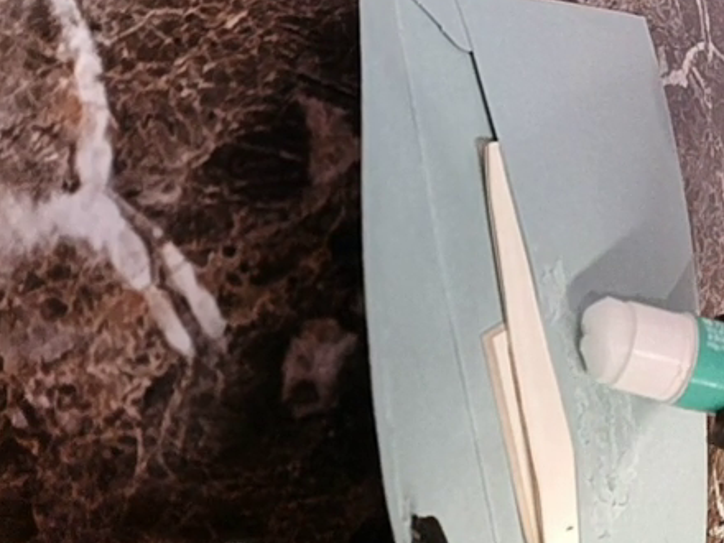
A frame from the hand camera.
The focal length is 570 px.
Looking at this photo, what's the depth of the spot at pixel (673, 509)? 16.4 cm
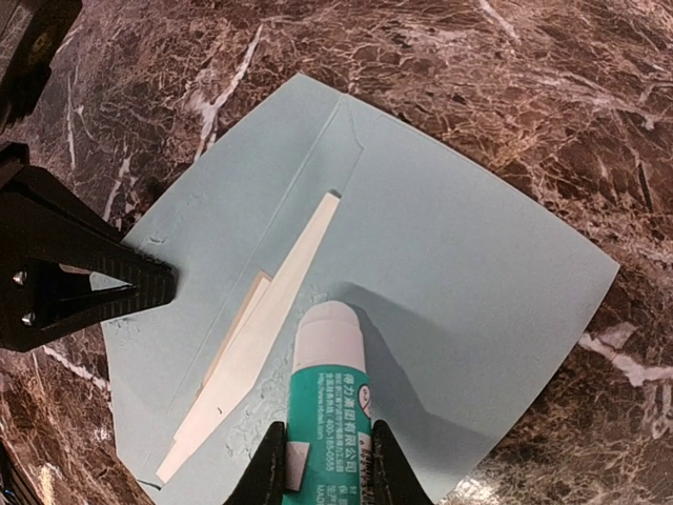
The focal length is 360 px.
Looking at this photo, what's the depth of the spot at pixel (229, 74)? 14.1 cm
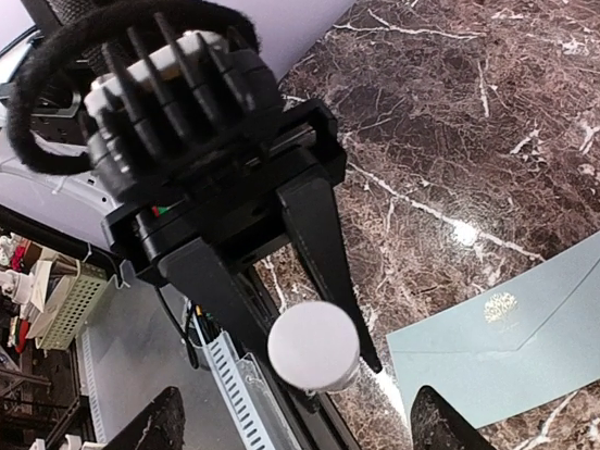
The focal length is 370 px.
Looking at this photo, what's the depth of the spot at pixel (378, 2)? 54.0 cm
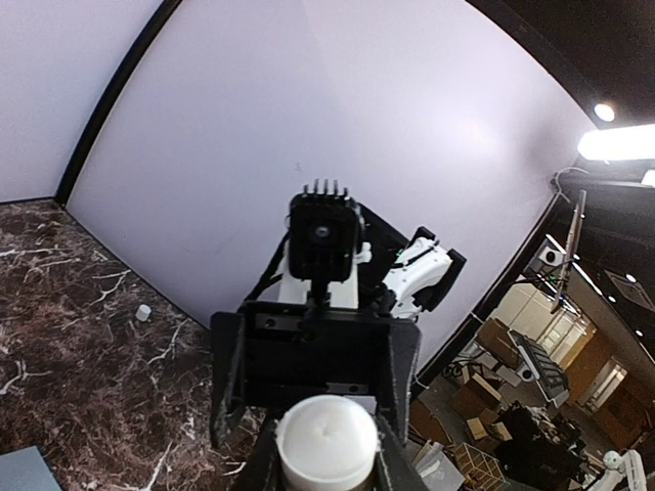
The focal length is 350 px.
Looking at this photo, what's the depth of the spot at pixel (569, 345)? 439.2 cm
